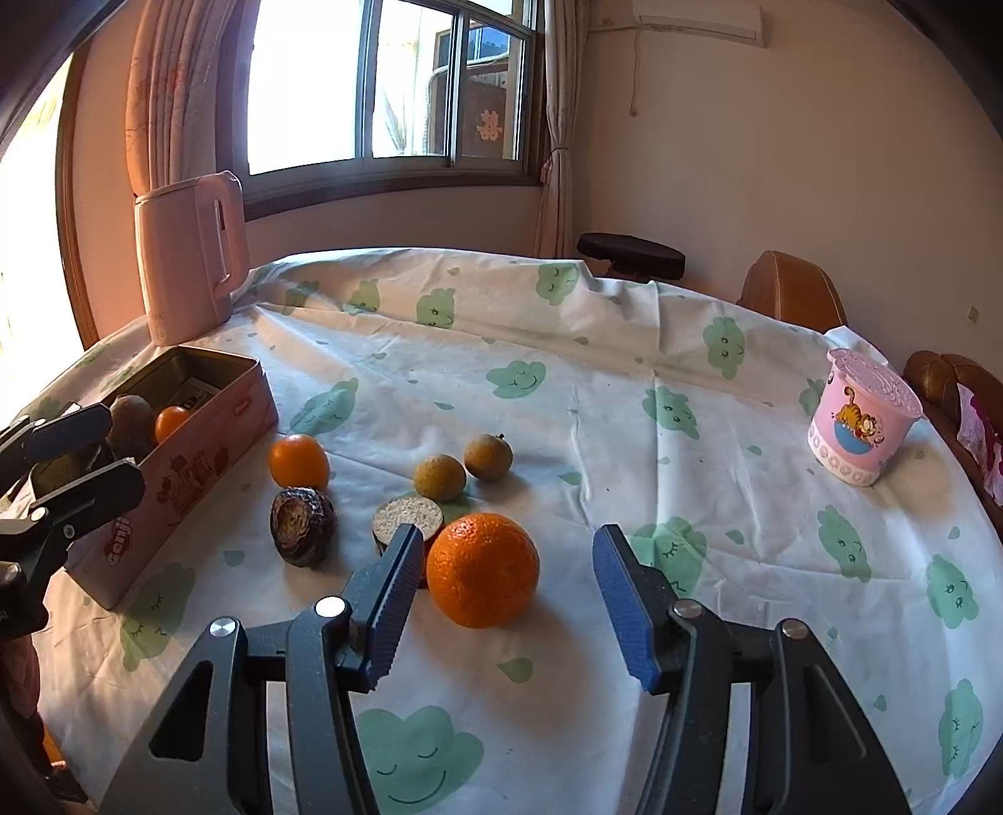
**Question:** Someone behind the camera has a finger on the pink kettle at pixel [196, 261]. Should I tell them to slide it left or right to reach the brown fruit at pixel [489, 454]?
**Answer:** Right

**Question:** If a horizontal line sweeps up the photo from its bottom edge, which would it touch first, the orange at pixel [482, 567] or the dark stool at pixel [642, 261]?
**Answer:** The orange

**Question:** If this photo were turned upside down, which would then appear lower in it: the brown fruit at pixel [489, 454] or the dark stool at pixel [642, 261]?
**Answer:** The dark stool

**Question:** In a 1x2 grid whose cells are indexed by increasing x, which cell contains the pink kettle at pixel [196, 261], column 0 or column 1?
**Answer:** Column 0

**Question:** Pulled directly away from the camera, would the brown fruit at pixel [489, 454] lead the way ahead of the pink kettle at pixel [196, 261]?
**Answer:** No

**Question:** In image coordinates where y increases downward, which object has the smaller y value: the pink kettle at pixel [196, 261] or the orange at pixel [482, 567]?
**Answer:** The pink kettle

